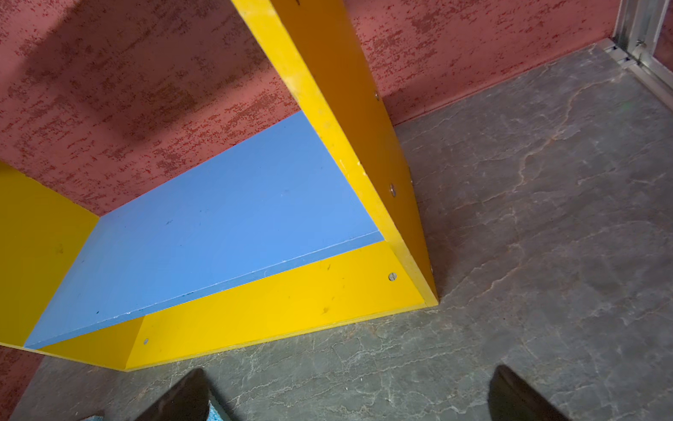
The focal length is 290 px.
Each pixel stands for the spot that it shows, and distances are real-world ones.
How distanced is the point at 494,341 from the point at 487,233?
10.6 cm

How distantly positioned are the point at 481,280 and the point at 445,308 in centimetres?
4.5

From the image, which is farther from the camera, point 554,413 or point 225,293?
point 225,293

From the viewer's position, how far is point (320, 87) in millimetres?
129

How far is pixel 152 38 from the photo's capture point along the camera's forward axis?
42.2 centimetres

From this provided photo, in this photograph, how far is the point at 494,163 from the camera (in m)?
0.354

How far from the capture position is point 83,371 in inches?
20.99

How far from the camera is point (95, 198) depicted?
69.2cm

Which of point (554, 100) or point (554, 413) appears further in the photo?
point (554, 100)

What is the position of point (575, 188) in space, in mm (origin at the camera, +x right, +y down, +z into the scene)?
(247, -21, 292)

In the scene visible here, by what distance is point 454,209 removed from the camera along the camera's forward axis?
34.6 centimetres

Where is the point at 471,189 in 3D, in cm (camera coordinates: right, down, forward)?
(16.6, -2.4, 35.0)

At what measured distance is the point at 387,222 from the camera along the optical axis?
0.191 m

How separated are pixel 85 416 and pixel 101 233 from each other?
0.281 metres

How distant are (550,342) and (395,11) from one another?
395 mm

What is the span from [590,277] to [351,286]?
22.9 cm

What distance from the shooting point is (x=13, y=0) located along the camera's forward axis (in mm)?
393

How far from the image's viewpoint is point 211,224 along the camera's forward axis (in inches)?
12.27

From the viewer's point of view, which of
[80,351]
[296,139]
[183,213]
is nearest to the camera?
[296,139]

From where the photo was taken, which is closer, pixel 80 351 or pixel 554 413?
pixel 554 413

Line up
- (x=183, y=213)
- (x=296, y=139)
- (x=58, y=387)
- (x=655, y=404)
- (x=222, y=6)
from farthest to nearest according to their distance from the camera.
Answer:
(x=58, y=387) → (x=222, y=6) → (x=183, y=213) → (x=296, y=139) → (x=655, y=404)

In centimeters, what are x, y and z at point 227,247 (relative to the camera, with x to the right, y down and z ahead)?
(-10.3, 3.4, 27.6)

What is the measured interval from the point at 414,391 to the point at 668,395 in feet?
0.577
